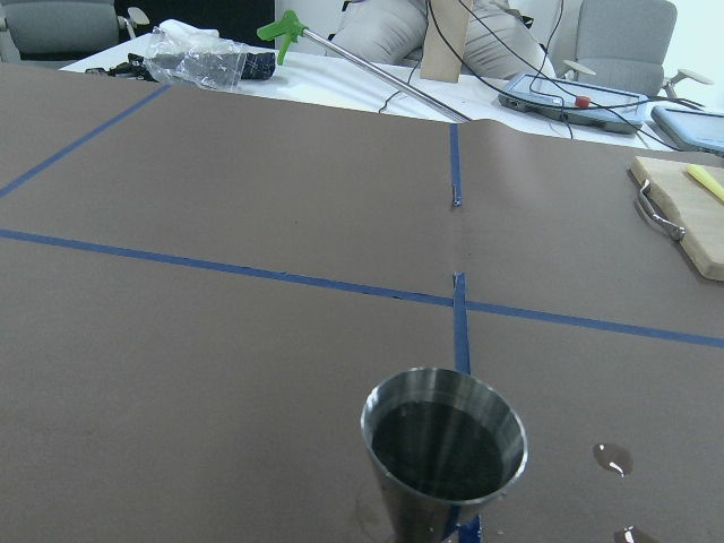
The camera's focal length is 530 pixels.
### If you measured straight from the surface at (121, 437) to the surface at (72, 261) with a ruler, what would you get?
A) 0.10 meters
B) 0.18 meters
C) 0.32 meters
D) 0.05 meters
B

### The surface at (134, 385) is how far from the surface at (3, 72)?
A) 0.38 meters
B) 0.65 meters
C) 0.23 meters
B

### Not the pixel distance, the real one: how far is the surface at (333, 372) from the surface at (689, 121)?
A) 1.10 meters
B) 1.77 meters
A

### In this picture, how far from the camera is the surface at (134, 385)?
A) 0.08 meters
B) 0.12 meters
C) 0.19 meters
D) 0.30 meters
D

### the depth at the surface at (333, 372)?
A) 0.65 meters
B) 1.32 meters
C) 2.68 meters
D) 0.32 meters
D

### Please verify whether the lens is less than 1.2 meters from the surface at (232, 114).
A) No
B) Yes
B

